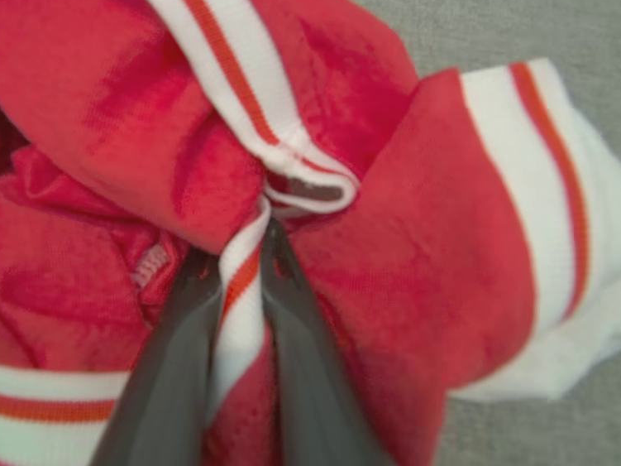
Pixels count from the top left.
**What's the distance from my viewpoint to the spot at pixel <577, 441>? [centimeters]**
The spot at pixel <577, 441> is at a depth of 9.9 centimeters.

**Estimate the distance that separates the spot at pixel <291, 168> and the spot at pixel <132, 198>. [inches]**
In the real scene, the spot at pixel <291, 168> and the spot at pixel <132, 198> are separated by 1.4 inches, point to point.

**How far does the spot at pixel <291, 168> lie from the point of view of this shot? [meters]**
The depth of the spot at pixel <291, 168> is 0.087 meters.

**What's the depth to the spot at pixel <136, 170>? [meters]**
In this image, the depth of the spot at pixel <136, 170> is roughly 0.077 meters.

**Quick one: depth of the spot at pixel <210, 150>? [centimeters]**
In this image, the depth of the spot at pixel <210, 150> is roughly 8.5 centimeters.

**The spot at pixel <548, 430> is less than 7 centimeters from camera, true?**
no

